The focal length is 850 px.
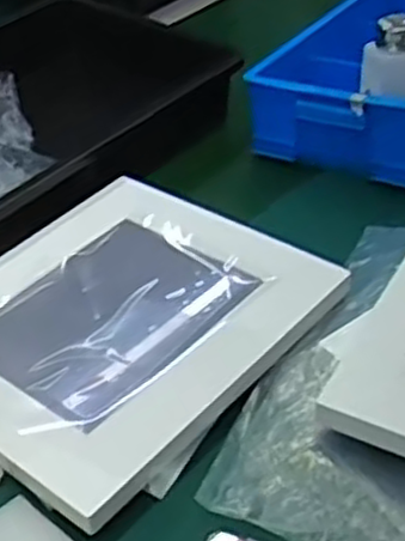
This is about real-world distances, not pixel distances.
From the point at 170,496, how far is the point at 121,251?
250mm

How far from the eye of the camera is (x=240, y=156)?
914mm

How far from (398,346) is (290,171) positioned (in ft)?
1.02

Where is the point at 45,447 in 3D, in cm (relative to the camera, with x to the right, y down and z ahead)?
(-10.5, 11.9, 56.0)

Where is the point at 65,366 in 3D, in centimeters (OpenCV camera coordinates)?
(-10.1, 7.1, 62.0)

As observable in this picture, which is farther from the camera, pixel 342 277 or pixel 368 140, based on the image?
pixel 368 140

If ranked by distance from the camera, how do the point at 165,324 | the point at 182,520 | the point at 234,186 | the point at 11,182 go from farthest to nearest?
the point at 234,186, the point at 11,182, the point at 165,324, the point at 182,520

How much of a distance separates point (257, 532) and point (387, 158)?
0.41m

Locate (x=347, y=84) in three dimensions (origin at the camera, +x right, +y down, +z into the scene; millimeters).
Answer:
(135, -174, 841)

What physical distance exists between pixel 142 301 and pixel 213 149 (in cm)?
30.9

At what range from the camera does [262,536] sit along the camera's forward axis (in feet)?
1.75

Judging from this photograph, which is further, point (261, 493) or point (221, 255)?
point (221, 255)

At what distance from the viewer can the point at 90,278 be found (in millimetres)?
702

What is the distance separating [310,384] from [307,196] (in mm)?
290

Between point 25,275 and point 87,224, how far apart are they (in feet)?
0.30

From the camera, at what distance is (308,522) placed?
545 millimetres

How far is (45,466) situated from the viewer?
21.50 inches

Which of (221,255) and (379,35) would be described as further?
(379,35)

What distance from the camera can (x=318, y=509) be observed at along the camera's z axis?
0.55 m

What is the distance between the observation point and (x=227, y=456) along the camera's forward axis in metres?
0.58

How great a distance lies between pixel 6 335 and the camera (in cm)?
64.3

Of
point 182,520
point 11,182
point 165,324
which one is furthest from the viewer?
point 11,182

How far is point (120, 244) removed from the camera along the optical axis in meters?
0.73
